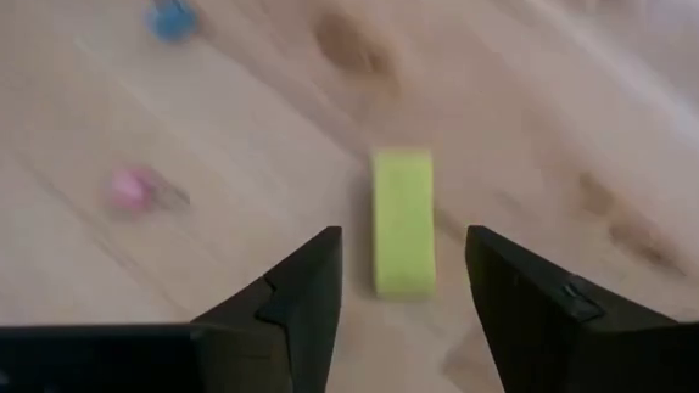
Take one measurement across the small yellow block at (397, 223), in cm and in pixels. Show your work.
Physical size: about 2.0 cm
Opposite edges: (371, 224), (432, 223)
Size in pixels = sqrt((432 - 371)^2 + (224 - 223)^2) = 61 px
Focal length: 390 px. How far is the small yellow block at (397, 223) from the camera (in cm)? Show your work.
Distance from the camera = focal length * physical size / size in pixels = 390 * 2.0 / 61 = 12.8 cm
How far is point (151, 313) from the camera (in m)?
0.14
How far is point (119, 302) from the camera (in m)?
0.14
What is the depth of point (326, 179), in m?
0.14
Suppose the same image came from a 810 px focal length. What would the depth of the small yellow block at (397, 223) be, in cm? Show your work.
Distance from the camera = focal length * physical size / size in pixels = 810 * 2.0 / 61 = 26.6 cm
